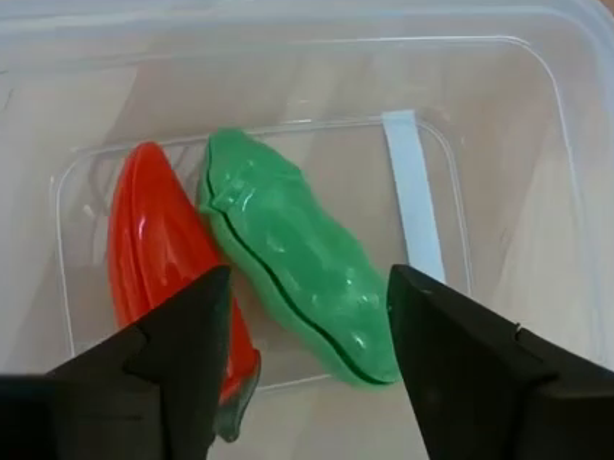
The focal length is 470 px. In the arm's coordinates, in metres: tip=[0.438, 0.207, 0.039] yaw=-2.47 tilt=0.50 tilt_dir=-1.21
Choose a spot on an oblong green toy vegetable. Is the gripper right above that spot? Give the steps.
Oblong green toy vegetable: at (298, 254)
Where the gripper would land: (300, 283)
Error right in the image ≈ -0.001 m
Error up in the image ≈ 0.007 m
Image right, in the arm's axes = (cos(yaw), sin(yaw)) = (cos(-2.47), sin(-2.47)) = (-0.783, -0.622)
Image up, in the arm's axes = (-sin(yaw), cos(yaw)) = (0.622, -0.783)
Move = error right * image right + error up * image up = -0.001 * (-0.783, -0.622) + 0.007 * (0.622, -0.783) = (0.005, -0.005) m
Target = tip + move = (0.438, 0.207) + (0.005, -0.005) = (0.443, 0.202) m
Distance to move = sqrt(0.005^2 + (-0.005)^2) = 0.007 m
Lined up (within 0.02 m)? 0.007 < 0.02, so yes
